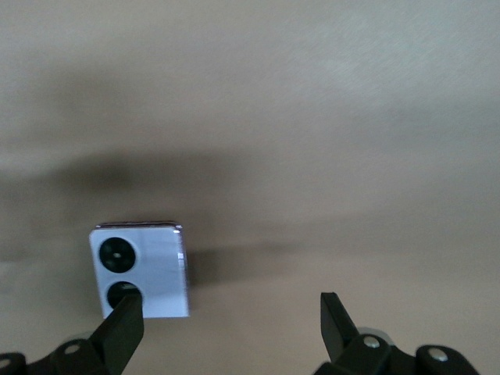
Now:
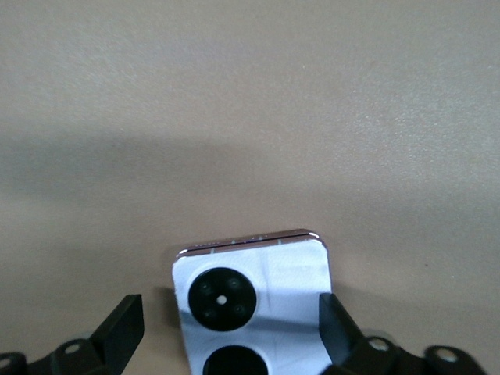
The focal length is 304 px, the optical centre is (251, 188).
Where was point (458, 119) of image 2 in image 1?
[204, 110]
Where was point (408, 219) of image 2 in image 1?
[202, 178]
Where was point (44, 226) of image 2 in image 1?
[10, 249]
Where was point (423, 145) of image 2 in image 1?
[191, 132]
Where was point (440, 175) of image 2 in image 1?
[209, 145]
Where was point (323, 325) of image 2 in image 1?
on the gripper
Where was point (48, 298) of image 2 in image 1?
[30, 288]
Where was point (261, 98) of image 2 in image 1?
[91, 138]
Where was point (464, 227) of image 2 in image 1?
[237, 171]
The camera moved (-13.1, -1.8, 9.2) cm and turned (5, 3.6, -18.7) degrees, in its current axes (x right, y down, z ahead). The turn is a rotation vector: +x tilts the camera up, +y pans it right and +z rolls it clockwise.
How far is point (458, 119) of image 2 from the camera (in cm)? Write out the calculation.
Match in image 1: (204, 110)
Lens distortion: small
Without the rotation = (204, 110) rotated by (-5, -3.6, 18.7) degrees = (209, 123)
Parallax in x = 209 - 458 = -249 px
Pixels from centre = 209 - 251 = -42 px
Depth = (focal length * move right - pixels from centre * move ahead) / parallax = (304 * (-13.1) - (-42) * 9.2) / (-249) = (-3982.4 - (-386.4)) / (-249) = -3596 / (-249) = 14.4 cm
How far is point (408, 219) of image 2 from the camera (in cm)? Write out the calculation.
Match in image 1: (202, 178)
Lens distortion: small
Without the rotation = (202, 178) rotated by (-5, -3.6, 18.7) degrees = (184, 186)
Parallax in x = 184 - 408 = -224 px
Pixels from centre = 184 - 251 = -67 px
Depth = (focal length * move right - pixels from centre * move ahead) / parallax = (304 * (-13.1) - (-67) * 9.2) / (-224) = (-3982.4 - (-616.4)) / (-224) = -3366 / (-224) = 15.0 cm
